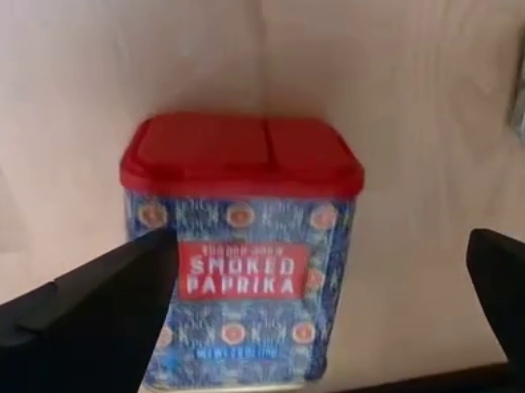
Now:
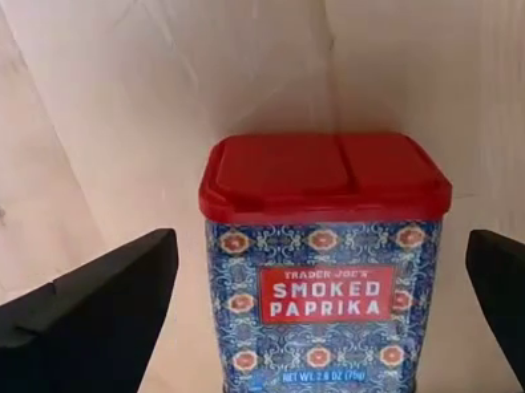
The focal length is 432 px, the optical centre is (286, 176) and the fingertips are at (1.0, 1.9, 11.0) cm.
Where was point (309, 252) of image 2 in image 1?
[227, 229]
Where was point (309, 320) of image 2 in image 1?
[225, 297]
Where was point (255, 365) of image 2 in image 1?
[170, 341]
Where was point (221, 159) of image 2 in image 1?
[145, 134]
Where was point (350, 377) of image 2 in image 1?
[263, 354]
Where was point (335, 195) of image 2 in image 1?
[255, 172]
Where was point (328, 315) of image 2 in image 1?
[244, 292]
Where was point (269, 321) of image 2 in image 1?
[186, 297]
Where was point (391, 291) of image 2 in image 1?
[304, 270]
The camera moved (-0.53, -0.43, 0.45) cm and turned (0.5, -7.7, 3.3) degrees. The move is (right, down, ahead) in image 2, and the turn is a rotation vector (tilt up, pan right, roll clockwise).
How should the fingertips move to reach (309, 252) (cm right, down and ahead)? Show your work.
Match in image 1: (227, 229)
Lens distortion: small
With the camera's turn undone = (227, 229) rotated by (-0.5, 7.7, -3.3) degrees = (289, 234)
Shift in x = 289 - 309 = -20 px
Pixels from centre = 289 - 286 = 3 px
Depth = (focal length * move right - pixels from centre * move ahead) / shift = (432 * (-0.53) - 3 * 0.45) / (-20) = (-228.96 - 1.35) / (-20) = -230.31 / (-20) = 11.5 cm
Right of the camera = (x - centre x) * depth / focal length = (309 - 286) * 11.5 / 432 = 0.6 cm
Down from the camera = (y - centre y) * depth / focal length = (252 - 176) * 11.5 / 432 = 2.0 cm
Offset = (right, down, depth) - fingertips = (0.6, 2.0, 11.5) - (1.0, 1.9, 11.0) = (-0.4, 0.1, 0.5) cm
Between the fingers? yes
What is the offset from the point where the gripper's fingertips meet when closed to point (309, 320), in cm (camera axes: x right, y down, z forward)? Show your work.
Match in image 1: (225, 297)
Lens distortion: small
With the camera's turn undone = (225, 297) rotated by (-0.5, 7.7, -3.3) degrees = (290, 302)
Shift in x = 290 - 309 = -19 px
Pixels from centre = 290 - 286 = 4 px
Depth = (focal length * move right - pixels from centre * move ahead) / shift = (432 * (-0.53) - 4 * 0.45) / (-19) = (-228.96 - 1.8) / (-19) = -230.76 / (-19) = 12.1 cm
Right of the camera = (x - centre x) * depth / focal length = (309 - 286) * 12.1 / 432 = 0.6 cm
Down from the camera = (y - centre y) * depth / focal length = (320 - 176) * 12.1 / 432 = 4.0 cm
Offset = (right, down, depth) - fingertips = (0.6, 4.0, 12.1) - (1.0, 1.9, 11.0) = (-0.4, 2.1, 1.1) cm
Between the fingers? no
